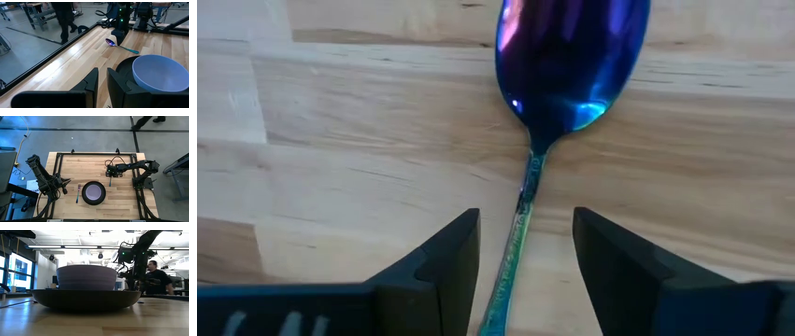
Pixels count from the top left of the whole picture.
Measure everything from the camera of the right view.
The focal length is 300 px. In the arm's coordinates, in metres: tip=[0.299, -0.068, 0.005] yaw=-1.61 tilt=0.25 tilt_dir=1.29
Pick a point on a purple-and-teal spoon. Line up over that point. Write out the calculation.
Purple-and-teal spoon: pixel (556, 85)
Spot straight below the gripper: (536, 203)
Error right in the image ≈ 0.006 m
Error up in the image ≈ 0.046 m
Image right, in the arm's axes = (cos(yaw), sin(yaw)) = (cos(-1.61), sin(-1.61)) = (-0.039, -0.999)
Image up, in the arm's axes = (-sin(yaw), cos(yaw)) = (0.999, -0.039)
Move = error right * image right + error up * image up = 0.006 * (-0.039, -0.999) + 0.046 * (0.999, -0.039) = (0.046, -0.008) m
Goal = tip + move = (0.299, -0.068) + (0.046, -0.008) = (0.345, -0.076) m
Distance to move = sqrt(0.046^2 + (-0.008)^2) = 0.047 m
Lined up already (within 0.02 m)? 0.047 >= 0.02, so no
